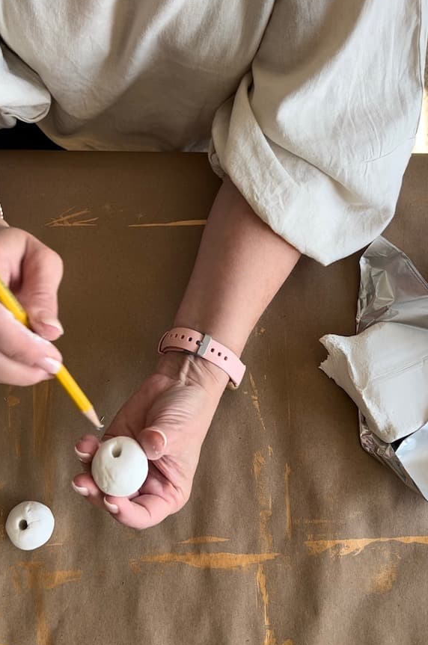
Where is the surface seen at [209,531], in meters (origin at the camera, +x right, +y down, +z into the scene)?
(0.00, 0.18, 0.55)

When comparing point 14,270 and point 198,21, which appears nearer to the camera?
point 14,270

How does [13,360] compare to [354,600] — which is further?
[354,600]

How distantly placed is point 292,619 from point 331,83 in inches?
17.4

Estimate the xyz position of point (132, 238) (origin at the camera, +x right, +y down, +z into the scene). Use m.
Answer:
(-0.08, -0.09, 0.65)

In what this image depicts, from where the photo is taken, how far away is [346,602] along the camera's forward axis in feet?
1.73

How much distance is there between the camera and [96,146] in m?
0.69

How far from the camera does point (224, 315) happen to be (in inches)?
22.0

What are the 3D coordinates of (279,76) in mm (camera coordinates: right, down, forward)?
(54, -204, 522)

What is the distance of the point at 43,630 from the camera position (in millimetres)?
512

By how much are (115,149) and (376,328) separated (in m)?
0.35

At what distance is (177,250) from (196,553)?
0.30 metres

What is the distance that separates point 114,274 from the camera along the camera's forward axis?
0.63m

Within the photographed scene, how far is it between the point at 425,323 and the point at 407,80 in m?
0.22

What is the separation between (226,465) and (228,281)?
17 cm

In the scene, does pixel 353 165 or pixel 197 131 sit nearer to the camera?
pixel 353 165

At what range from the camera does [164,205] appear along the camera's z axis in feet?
2.16

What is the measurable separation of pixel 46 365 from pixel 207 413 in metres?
0.19

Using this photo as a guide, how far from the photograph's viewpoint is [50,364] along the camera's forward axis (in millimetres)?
386

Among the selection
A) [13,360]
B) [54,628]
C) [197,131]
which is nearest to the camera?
[13,360]

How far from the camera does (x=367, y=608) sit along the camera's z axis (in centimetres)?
53

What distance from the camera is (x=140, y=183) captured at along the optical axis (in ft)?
2.18

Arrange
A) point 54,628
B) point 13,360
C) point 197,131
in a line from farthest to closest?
point 197,131
point 54,628
point 13,360
